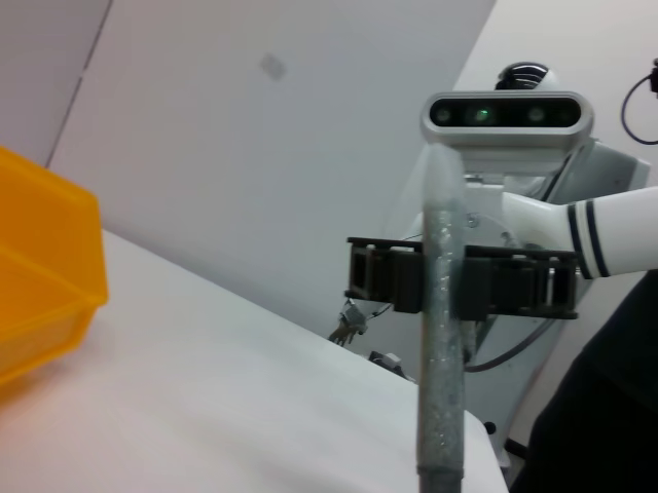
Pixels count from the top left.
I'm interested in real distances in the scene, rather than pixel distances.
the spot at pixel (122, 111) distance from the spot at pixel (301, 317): 12.9 inches
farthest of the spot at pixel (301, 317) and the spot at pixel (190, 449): the spot at pixel (301, 317)
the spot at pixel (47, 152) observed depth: 29.3 inches
